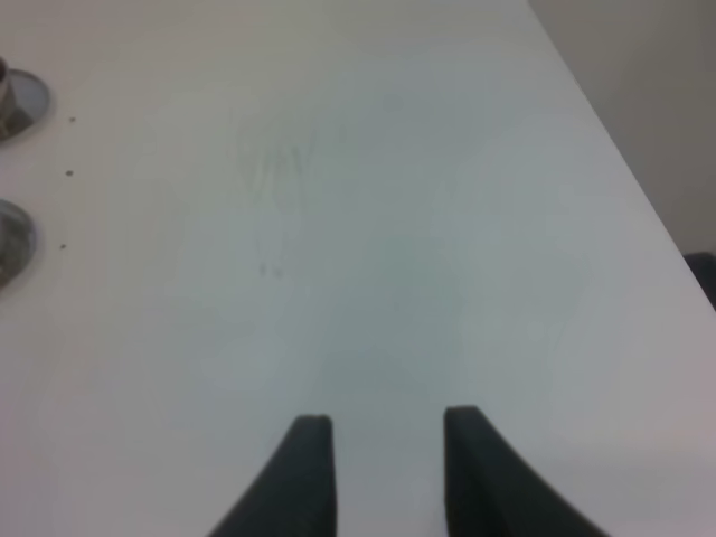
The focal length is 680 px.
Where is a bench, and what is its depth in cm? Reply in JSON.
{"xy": [392, 224], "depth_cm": 50.9}
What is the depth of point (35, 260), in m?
0.469
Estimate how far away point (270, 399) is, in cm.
41.5
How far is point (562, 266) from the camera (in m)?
0.494
